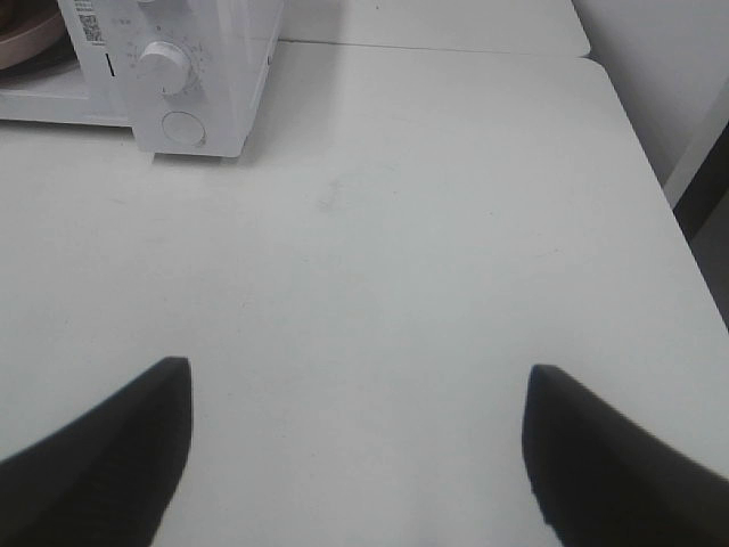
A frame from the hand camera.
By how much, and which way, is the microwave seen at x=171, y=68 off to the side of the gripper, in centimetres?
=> left: 14 cm
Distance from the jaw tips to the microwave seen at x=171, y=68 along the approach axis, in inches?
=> 14 in
